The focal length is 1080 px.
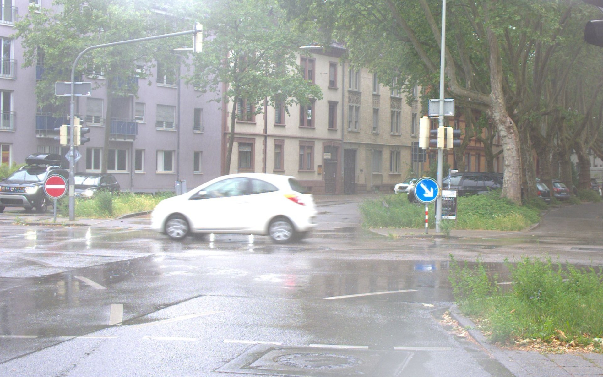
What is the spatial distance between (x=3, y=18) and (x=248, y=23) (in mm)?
14442

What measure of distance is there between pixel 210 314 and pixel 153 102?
5614cm

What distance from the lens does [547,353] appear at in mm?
9072

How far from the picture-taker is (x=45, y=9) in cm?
5195

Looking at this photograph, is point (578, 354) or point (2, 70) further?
point (2, 70)

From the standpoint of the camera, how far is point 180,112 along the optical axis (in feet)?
225

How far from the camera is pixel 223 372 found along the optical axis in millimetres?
7898

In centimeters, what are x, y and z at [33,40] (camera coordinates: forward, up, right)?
(5743, 764, -1419)

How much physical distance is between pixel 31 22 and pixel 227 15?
1671cm

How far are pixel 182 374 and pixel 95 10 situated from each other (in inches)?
1839

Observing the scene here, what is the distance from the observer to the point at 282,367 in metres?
8.23

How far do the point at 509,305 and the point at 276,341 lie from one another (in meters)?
2.72

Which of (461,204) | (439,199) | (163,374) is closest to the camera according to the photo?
(163,374)

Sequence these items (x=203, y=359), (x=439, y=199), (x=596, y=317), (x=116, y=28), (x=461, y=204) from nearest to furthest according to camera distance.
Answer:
(x=203, y=359), (x=596, y=317), (x=439, y=199), (x=461, y=204), (x=116, y=28)

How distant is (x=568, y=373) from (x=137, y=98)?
58.5 metres

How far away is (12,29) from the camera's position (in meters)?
56.2

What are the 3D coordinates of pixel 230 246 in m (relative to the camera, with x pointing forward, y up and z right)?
(22.92, -1.31, -1.46)

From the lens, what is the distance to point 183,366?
8.03 meters

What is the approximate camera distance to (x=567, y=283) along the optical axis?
11579mm

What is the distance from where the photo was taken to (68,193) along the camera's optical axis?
29949 millimetres

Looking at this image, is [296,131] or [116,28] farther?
[296,131]

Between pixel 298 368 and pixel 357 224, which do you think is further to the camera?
pixel 357 224

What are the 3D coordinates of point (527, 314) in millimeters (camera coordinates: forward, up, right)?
(10568, -1269, 2237)
